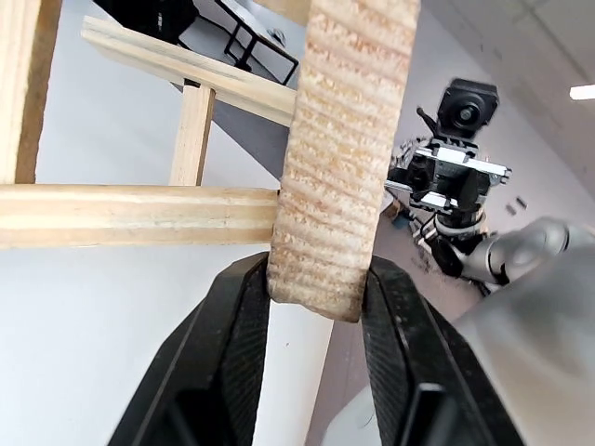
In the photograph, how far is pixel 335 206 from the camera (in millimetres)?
84

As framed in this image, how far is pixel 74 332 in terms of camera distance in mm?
222

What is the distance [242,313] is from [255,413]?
2.9 cm

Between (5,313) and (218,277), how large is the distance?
222 millimetres

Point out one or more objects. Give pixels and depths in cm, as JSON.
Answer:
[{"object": "crossbar", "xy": [140, 214], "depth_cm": 9.8}]

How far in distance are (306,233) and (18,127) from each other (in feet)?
0.328

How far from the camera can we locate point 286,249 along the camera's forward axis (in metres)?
0.085

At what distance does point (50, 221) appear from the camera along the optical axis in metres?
0.094

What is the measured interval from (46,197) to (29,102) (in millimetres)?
32

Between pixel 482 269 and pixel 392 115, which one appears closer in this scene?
pixel 392 115

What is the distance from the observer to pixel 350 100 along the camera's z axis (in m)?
0.081

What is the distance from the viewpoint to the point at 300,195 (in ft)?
0.274

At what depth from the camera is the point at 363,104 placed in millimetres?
81

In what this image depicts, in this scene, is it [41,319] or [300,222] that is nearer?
[300,222]

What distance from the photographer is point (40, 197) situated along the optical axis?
0.092m

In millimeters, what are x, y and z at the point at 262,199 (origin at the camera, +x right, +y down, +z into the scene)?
(-16, -16, 106)

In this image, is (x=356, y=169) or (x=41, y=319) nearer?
(x=356, y=169)

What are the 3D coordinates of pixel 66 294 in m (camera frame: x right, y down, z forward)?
(-0.198, 0.044, 0.233)
